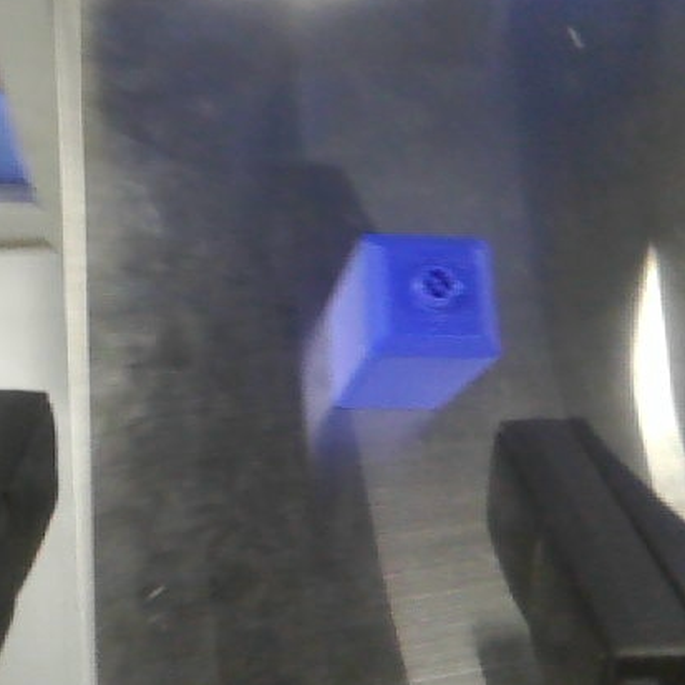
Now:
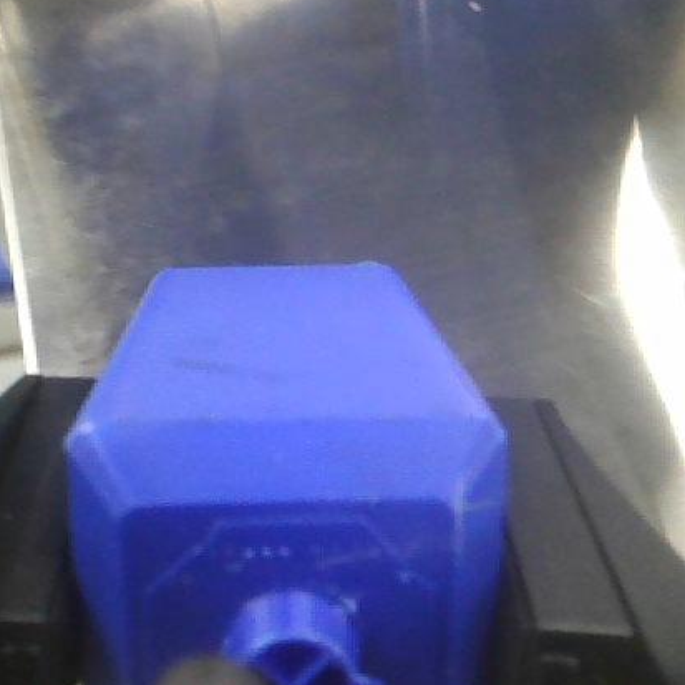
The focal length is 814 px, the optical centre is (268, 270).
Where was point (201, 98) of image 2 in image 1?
[279, 95]
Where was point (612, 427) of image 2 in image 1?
hidden
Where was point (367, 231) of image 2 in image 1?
hidden
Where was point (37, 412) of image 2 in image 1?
on the gripper
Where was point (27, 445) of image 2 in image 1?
on the gripper
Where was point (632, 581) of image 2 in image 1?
on the gripper
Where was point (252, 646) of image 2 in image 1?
out of view
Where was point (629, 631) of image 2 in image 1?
on the gripper
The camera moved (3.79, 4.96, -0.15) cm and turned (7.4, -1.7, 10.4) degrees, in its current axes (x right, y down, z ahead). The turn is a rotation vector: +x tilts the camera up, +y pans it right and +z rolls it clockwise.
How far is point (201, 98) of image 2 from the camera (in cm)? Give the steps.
Same point in image 1: (279, 95)
Lens distortion: small
With the camera's turn undone = (279, 95) rotated by (-7.4, 1.7, -10.4) degrees = (281, 201)
Shift in y = 201 - 98 = 103 px
Pixels from centre = 201 - 270 = -69 px
Depth = (focal length * move down - pixels from centre * move ahead) / shift = (814 * 4.96 - (-69) * (-0.15)) / 103 = (4037.44 - 10.35) / 103 = 4027.09 / 103 = 39.1 cm
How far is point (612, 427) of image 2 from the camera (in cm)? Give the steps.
Same point in image 1: hidden, so can't triangulate
Depth: about 30.1 cm
